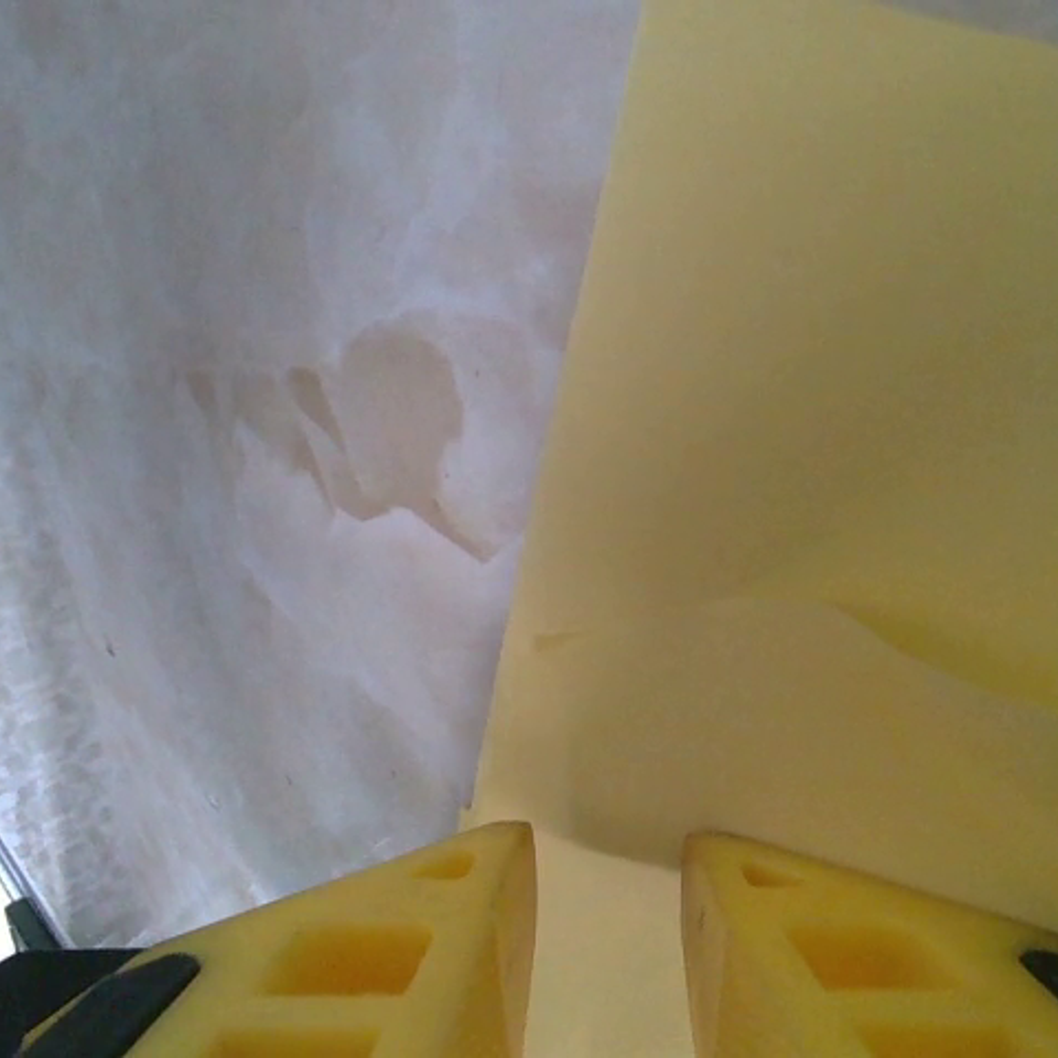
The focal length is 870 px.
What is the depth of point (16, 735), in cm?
34.7
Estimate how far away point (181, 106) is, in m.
0.128
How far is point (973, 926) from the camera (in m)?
0.069
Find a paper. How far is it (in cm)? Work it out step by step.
Pixel: (929, 567)
Endpoints: (902, 879), (1020, 43)
Size in the image = sqrt((1020 - 902)**2 + (879 - 43)**2) = 844 px
Actual size ~ 6.4 cm
Depth = focal length * actual size / size in the image = 870 * 6.4 / 844 = 6.6 cm
